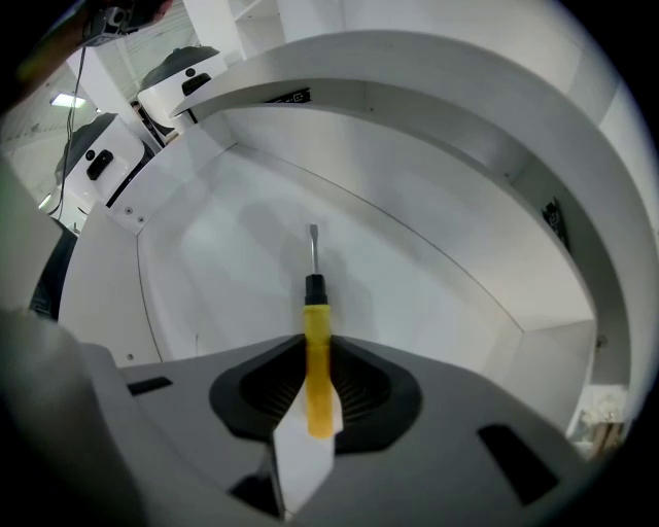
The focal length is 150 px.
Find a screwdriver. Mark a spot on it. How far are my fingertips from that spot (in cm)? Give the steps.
Where the fingertips would meet: pixel (314, 336), depth ≈ 10.7 cm
Screwdriver: pixel (316, 308), depth ≈ 10.6 cm
Forward = object depth - fingertip depth = 10.6 - 10.7 = -0.1 cm
Right of the fingertips ≈ 0.2 cm
Down from the fingertips ≈ -2.2 cm
Distance = √(forward² + right² + down²) = √((-0.1)² + 0.2² + (-2.2)²) = 2.2 cm
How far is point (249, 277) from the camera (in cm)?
13.3
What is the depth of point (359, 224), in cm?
13.6
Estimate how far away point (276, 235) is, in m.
0.145
